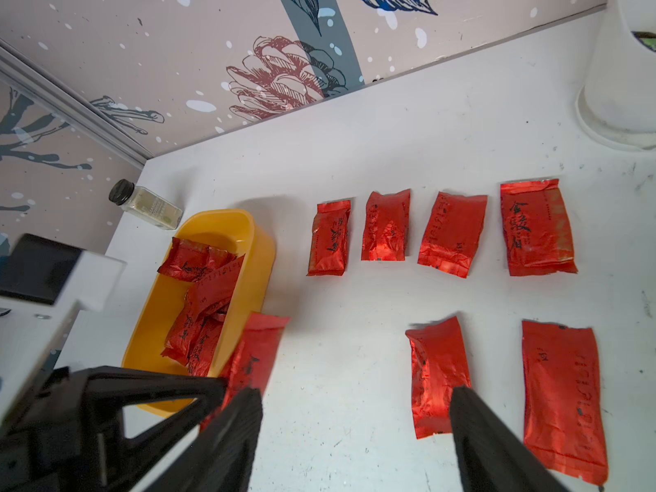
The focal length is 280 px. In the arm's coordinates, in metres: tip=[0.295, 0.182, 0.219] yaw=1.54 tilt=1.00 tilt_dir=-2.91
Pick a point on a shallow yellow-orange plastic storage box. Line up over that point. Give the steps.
Shallow yellow-orange plastic storage box: at (227, 229)
Where the gripper would land: (430, 400)
Error right in the image ≈ -0.286 m
Error up in the image ≈ 0.219 m
Image right, in the arm's axes = (cos(yaw), sin(yaw)) = (cos(1.54), sin(1.54)) = (0.031, 1.000)
Image up, in the arm's axes = (-sin(yaw), cos(yaw)) = (-1.000, 0.031)
Move = error right × image right + error up × image up = -0.286 × (0.031, 1.000) + 0.219 × (-1.000, 0.031) = (-0.228, -0.279) m
Goal = tip + move = (0.295, 0.182) + (-0.228, -0.279) = (0.067, -0.097) m
Distance to move = √((-0.228)² + (-0.279)²) = 0.360 m
Already lined up (within 0.02 m)? 0.360 ≥ 0.02, so no
